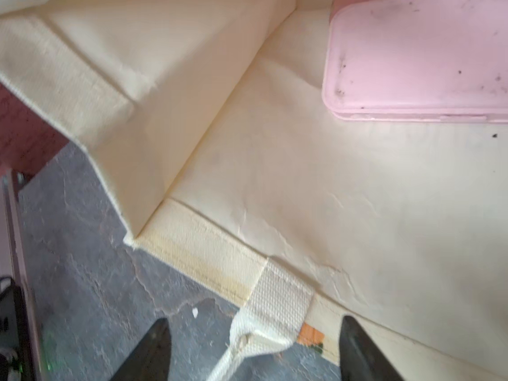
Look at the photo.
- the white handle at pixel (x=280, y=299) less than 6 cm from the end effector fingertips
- no
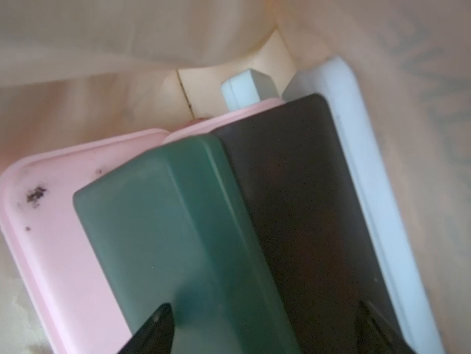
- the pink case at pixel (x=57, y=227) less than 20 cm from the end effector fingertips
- yes
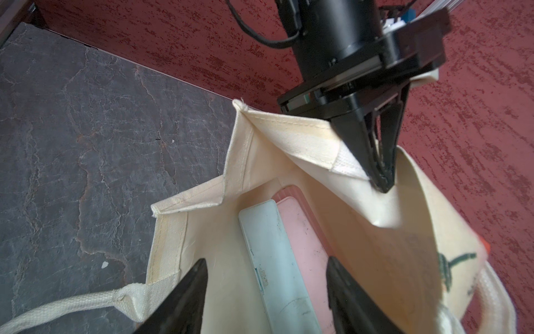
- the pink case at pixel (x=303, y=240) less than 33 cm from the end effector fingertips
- yes
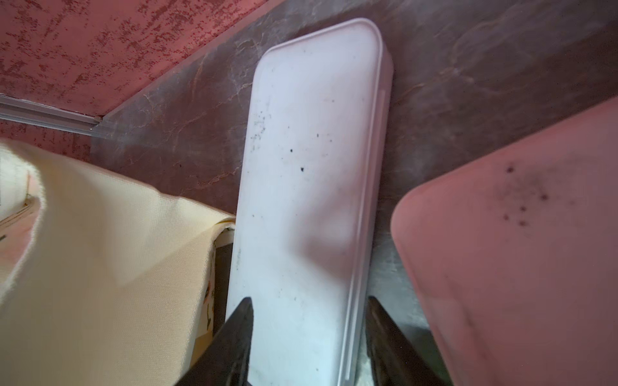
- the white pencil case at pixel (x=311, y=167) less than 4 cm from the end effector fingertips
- no
